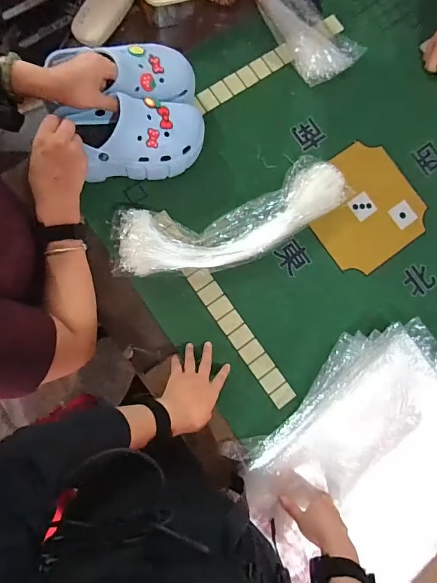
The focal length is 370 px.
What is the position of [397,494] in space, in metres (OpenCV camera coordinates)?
(0.298, 0.338, 0.626)

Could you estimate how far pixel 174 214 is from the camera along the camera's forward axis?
676mm

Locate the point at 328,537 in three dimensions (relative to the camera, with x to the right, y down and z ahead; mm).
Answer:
(145, 325, 495)

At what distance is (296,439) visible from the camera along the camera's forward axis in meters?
0.605

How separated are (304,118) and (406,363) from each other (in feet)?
1.559

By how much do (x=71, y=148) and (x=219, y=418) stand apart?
47.4 cm

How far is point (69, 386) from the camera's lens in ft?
3.840

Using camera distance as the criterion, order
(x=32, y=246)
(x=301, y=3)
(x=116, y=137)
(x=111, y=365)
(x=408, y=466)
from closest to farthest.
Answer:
(x=32, y=246), (x=116, y=137), (x=408, y=466), (x=301, y=3), (x=111, y=365)

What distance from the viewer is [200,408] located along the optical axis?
508 mm

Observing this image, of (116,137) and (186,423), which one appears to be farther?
(116,137)

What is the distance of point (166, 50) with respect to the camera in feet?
1.991

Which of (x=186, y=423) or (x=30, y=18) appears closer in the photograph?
(x=186, y=423)

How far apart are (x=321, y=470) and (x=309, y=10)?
0.829 meters

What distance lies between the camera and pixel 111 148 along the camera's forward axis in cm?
57.5

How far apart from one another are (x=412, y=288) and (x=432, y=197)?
0.210m

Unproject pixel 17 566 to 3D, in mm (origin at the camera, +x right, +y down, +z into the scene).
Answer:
(-115, 157, 214)

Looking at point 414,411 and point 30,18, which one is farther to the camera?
point 30,18

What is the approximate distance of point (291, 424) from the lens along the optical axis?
60.7 centimetres

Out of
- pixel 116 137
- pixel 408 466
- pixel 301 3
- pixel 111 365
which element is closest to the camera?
pixel 116 137

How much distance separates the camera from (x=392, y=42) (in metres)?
0.716

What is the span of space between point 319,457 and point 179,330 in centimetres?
30.7

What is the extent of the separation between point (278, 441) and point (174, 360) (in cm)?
21.3

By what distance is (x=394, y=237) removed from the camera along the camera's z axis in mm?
689
